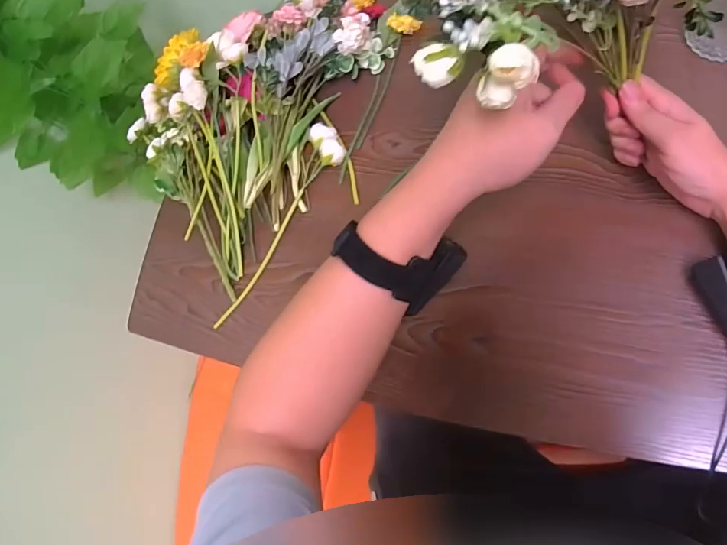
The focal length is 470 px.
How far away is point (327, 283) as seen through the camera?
331 mm

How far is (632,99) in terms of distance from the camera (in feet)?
1.02

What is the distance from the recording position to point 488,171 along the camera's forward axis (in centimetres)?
29.4

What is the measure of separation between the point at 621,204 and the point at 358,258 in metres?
0.27

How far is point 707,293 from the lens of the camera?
0.32m

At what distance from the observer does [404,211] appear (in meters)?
0.31

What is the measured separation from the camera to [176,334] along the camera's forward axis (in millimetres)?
623

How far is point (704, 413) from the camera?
1.010ft

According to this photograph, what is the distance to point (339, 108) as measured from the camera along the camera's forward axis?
0.58m

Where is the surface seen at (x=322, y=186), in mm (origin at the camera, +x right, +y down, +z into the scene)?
(-50, -104, 558)

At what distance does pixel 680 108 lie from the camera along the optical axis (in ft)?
0.98

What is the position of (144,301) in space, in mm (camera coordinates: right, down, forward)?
(-344, 36, 675)

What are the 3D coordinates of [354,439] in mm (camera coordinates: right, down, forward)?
(-25, 332, 902)

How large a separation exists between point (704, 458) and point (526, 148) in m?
0.30

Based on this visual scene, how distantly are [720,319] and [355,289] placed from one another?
0.996 ft
